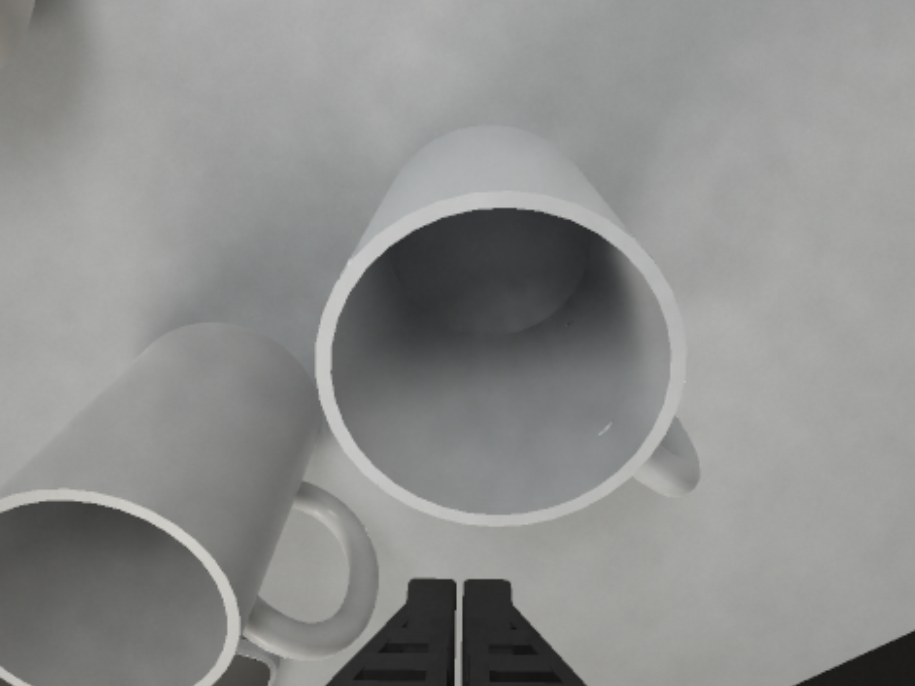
**Question:** Is the mug at pixel (121, 578) leftward or rightward of the gripper?
**Answer:** Left.

**Question:** Give the straight-line distance between the mug at pixel (504, 341) and the tool tip. (in centimetres)
**Answer:** 13.3 centimetres.

**Question:** what in-plane offset gets the end effector aligned with the spot at (84, 82) in the wrist cam view
(in centimetres)
**Answer:** Approximately 11.6 centimetres to the left and 7.1 centimetres up.

